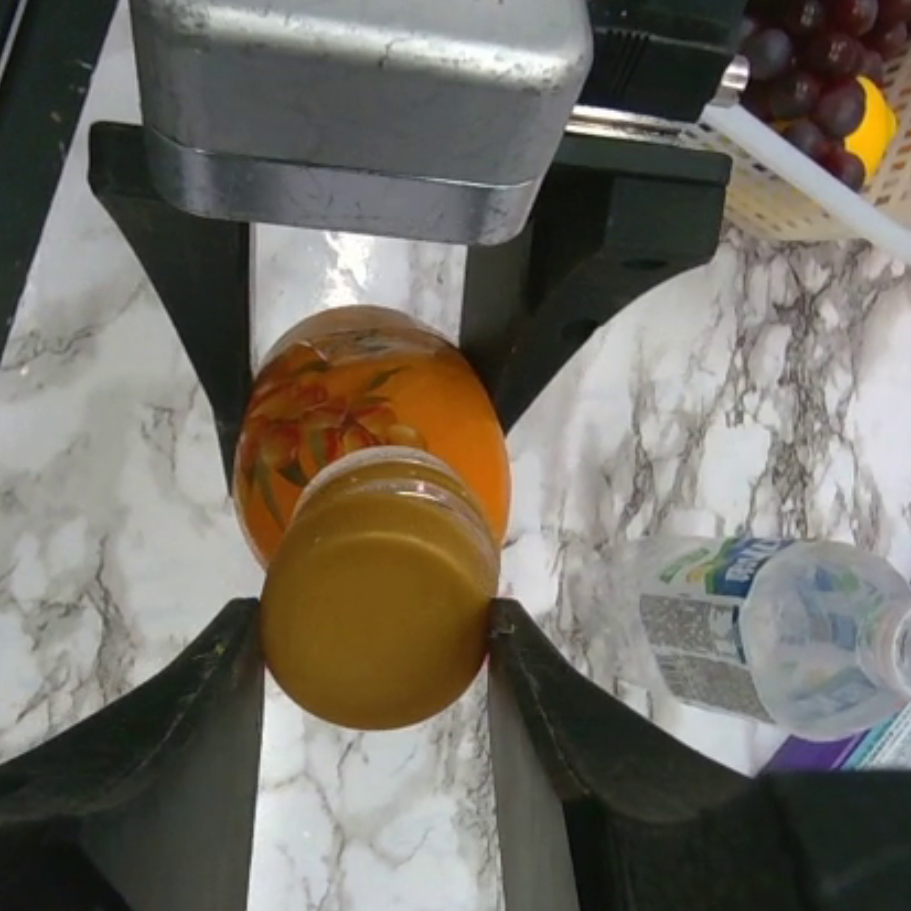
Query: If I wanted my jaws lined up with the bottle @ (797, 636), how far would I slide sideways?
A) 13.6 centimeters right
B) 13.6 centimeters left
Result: A
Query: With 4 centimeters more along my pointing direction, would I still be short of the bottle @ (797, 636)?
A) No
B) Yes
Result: B
